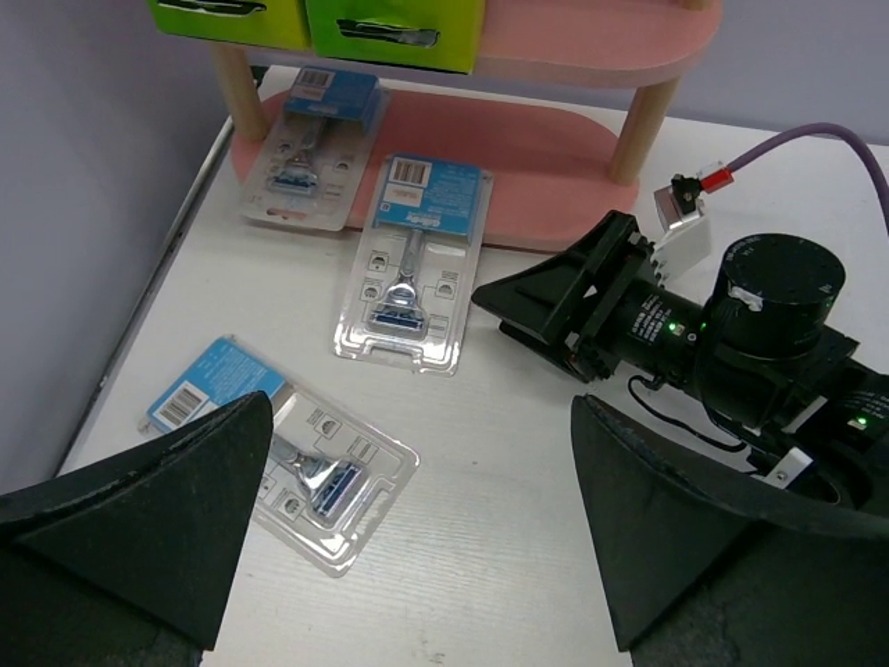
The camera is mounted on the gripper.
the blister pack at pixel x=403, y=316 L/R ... left
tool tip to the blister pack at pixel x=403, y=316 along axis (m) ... 0.222
